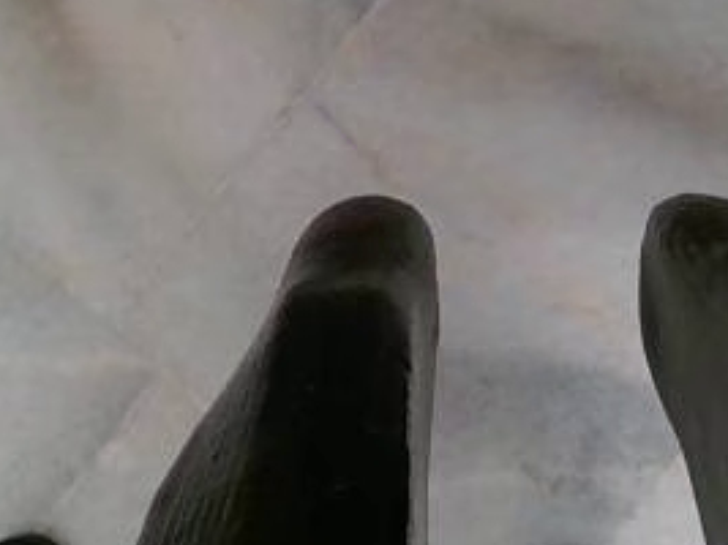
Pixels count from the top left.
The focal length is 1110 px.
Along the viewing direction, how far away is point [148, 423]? 27.4in
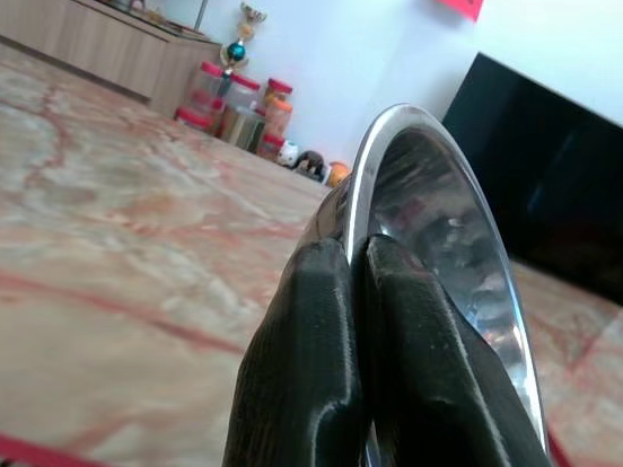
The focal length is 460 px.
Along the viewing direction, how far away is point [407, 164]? 6.9in
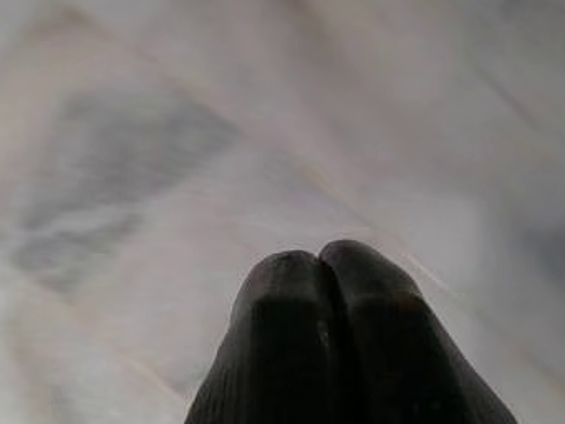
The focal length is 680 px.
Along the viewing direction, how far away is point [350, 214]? 25.6in
